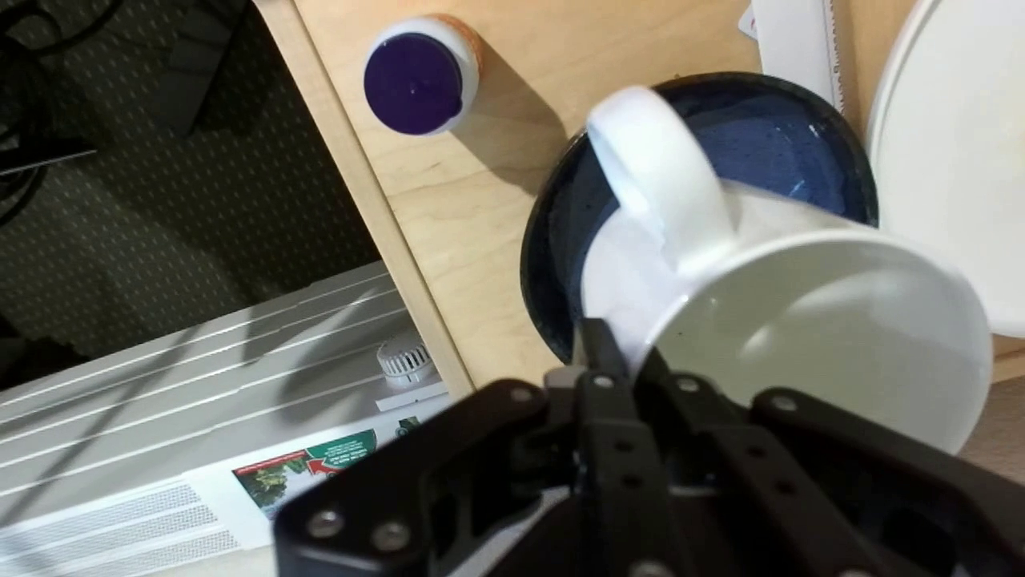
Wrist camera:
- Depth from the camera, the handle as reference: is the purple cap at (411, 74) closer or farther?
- Farther
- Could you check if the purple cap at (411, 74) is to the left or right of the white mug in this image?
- Left
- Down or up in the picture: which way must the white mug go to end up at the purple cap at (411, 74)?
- Up
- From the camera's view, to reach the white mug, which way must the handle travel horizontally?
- Right
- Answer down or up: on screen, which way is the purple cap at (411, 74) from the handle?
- Up
